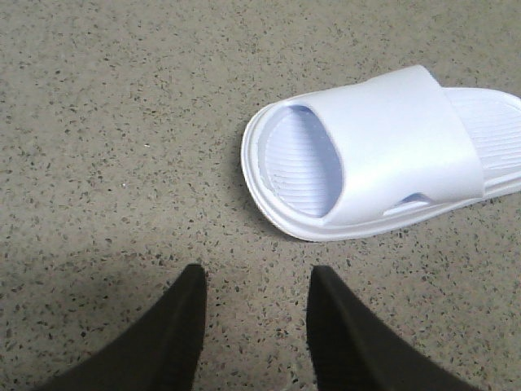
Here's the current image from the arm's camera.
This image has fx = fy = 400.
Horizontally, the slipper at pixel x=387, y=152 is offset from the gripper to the right.
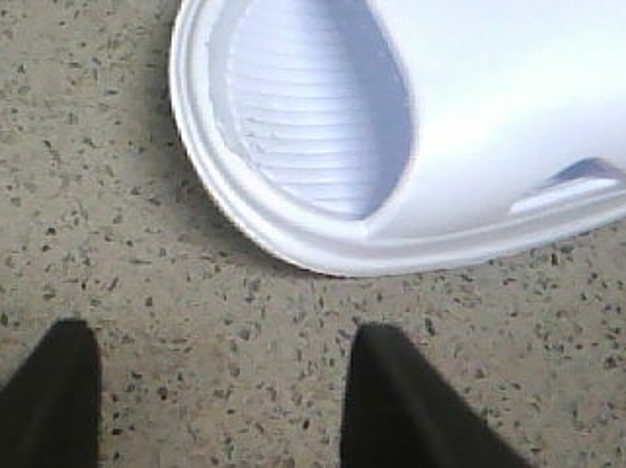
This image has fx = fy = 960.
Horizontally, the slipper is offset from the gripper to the right.
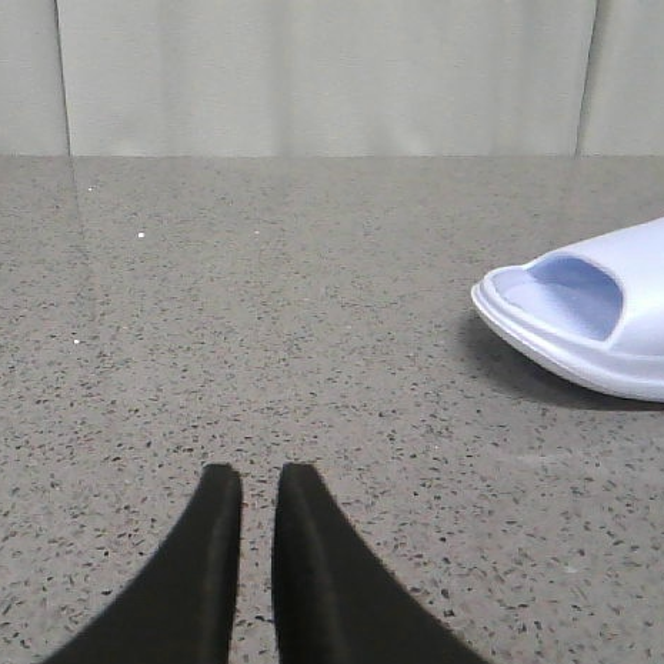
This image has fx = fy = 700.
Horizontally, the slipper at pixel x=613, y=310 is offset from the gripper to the right.
